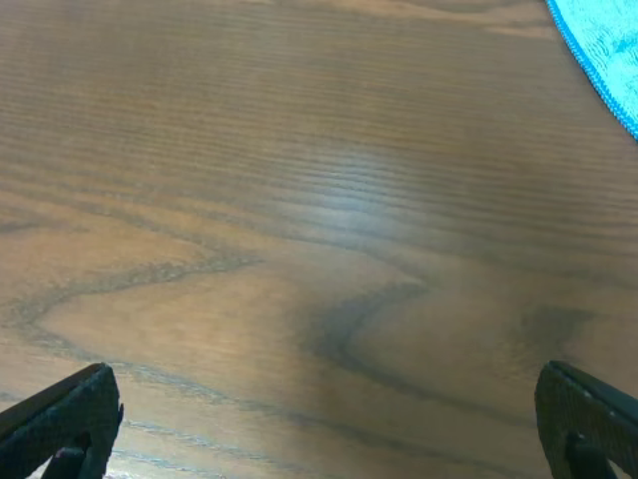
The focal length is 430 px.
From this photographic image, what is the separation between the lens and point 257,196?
0.221 m

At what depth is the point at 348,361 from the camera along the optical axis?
188 millimetres

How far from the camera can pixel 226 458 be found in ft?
0.563

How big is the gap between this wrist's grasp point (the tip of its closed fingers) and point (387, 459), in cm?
9.8

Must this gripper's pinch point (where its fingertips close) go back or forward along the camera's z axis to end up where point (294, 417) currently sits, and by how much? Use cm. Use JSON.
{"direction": "forward", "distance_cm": 8.3}

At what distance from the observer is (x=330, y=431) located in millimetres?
176

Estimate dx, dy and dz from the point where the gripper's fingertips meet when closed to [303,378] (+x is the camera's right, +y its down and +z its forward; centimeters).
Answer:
(-0.7, 2.5, 8.9)

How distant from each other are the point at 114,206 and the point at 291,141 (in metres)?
0.097

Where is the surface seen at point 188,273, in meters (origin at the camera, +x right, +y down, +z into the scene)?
(-0.062, 0.016, 0.203)

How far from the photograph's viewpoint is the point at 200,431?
17.5 centimetres

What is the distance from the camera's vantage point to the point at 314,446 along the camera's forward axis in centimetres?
17.4

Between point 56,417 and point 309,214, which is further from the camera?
point 309,214

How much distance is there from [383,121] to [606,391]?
190 millimetres

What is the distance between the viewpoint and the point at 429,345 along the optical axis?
0.626 ft

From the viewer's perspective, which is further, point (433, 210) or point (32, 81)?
point (32, 81)

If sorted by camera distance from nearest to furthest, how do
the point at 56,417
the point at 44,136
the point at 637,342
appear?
the point at 56,417
the point at 637,342
the point at 44,136

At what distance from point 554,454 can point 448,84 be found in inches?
8.51

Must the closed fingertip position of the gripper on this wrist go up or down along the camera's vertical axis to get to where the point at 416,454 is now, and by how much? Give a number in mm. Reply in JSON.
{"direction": "down", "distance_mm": 52}

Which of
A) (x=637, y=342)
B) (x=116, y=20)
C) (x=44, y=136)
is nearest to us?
(x=637, y=342)

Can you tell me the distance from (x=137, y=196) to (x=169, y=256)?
39 mm

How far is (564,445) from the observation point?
84 mm

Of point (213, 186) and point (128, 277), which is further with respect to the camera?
point (213, 186)

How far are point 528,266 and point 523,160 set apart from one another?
62 millimetres

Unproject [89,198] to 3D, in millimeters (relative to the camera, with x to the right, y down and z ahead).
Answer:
(-117, -21, 219)

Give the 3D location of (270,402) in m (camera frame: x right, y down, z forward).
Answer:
(-0.020, 0.068, 0.180)

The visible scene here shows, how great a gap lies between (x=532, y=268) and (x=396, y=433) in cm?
10.1

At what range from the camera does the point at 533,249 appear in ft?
0.691
